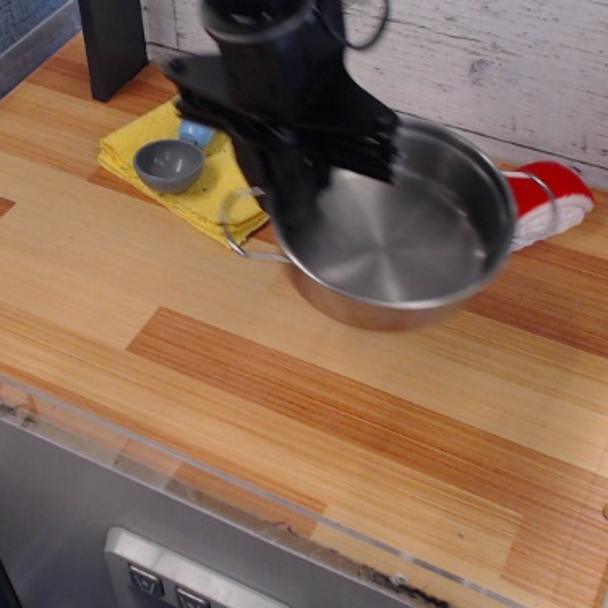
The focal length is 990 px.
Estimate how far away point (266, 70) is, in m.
0.353
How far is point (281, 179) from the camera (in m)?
0.422
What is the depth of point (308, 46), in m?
0.360
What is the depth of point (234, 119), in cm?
39.4
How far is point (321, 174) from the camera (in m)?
0.393
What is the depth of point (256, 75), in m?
0.358
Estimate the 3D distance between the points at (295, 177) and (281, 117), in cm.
3.0
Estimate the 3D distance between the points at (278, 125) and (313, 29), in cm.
4.7
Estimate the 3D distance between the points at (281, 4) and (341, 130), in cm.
5.5
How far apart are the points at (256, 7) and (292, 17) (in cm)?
1.3
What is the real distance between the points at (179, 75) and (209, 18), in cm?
5.6
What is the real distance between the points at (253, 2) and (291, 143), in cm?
6.7
